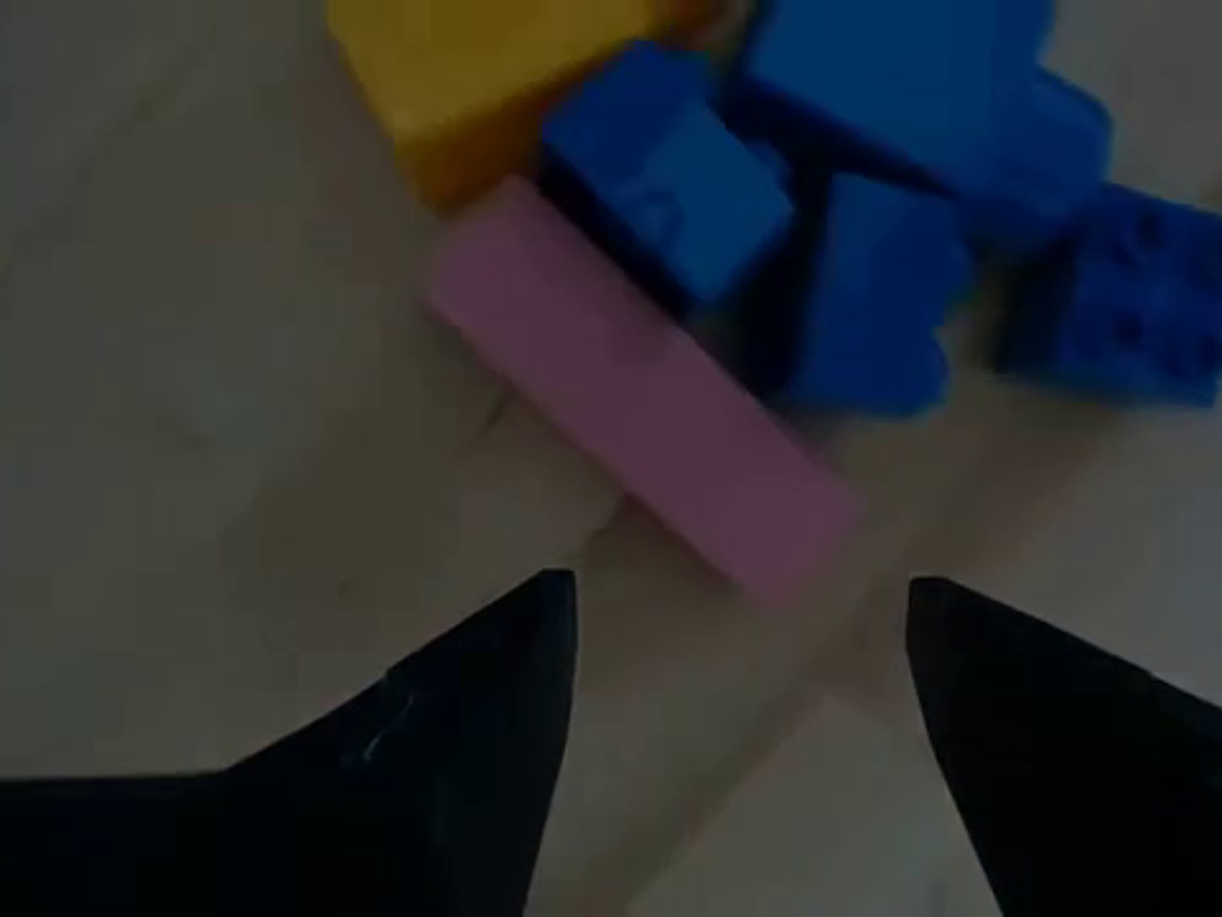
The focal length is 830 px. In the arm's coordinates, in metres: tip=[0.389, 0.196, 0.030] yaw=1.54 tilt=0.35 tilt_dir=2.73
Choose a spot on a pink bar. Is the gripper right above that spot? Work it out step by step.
Pink bar: pixel (642, 421)
Where the gripper would land: (720, 573)
Offset right in the picture ≈ -0.013 m
Offset up in the picture ≈ 0.024 m
Picture right, in the arm's axes = (cos(yaw), sin(yaw)) = (cos(1.54), sin(1.54)) = (0.031, 1.000)
Picture up, in the arm's axes = (-sin(yaw), cos(yaw)) = (-1.000, 0.031)
Move = offset right × picture right + offset up × picture up = -0.013 × (0.031, 1.000) + 0.024 × (-1.000, 0.031) = (-0.024, -0.012) m
Goal = tip + move = (0.389, 0.196) + (-0.024, -0.012) = (0.365, 0.184) m
Distance to move = √((-0.024)² + (-0.012)²) = 0.027 m
Lined up (within 0.02 m)? 0.027 ≥ 0.02, so no
